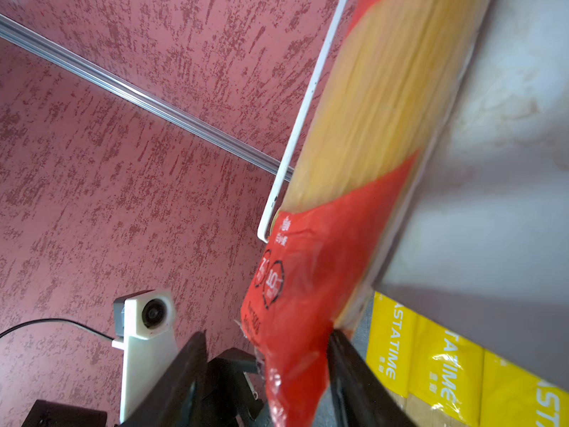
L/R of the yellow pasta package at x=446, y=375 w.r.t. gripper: right
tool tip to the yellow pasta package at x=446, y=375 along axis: 13.1cm
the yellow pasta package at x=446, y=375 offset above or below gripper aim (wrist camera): down by 23.8cm
